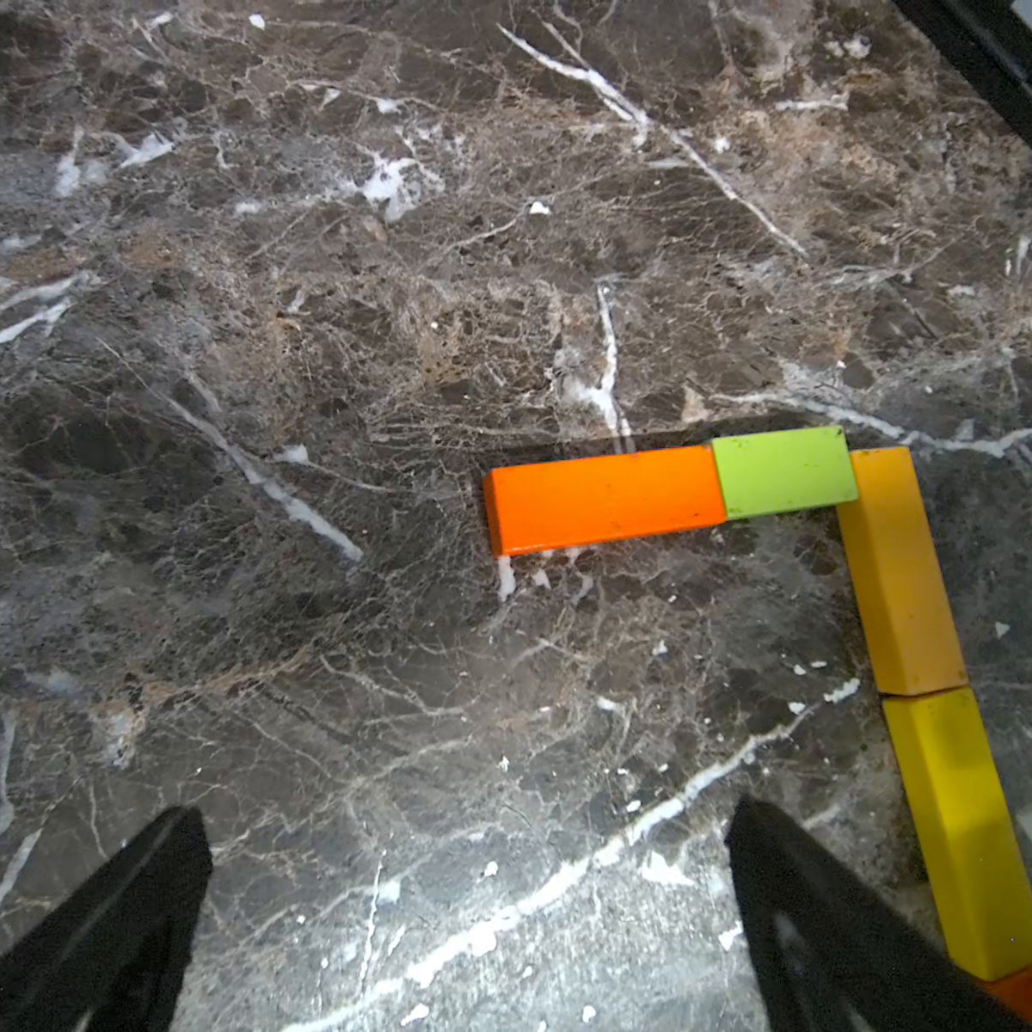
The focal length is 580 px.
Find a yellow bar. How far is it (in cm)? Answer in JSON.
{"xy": [952, 786], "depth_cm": 21.4}
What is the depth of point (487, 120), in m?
0.25
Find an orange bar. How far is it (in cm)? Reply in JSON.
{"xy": [574, 503], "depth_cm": 20.8}
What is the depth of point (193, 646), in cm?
19.0
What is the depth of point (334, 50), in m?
0.24
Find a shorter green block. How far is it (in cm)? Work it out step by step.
Pixel: (786, 470)
Endpoints: (779, 431), (790, 510)
Size in pixels = √((790 - 779)² + (510 - 431)²) = 80 px
True size ≈ 3.0 cm
Distance = focal length · true size / size in pixels = 580 · 3.0 / 80 = 21.8 cm
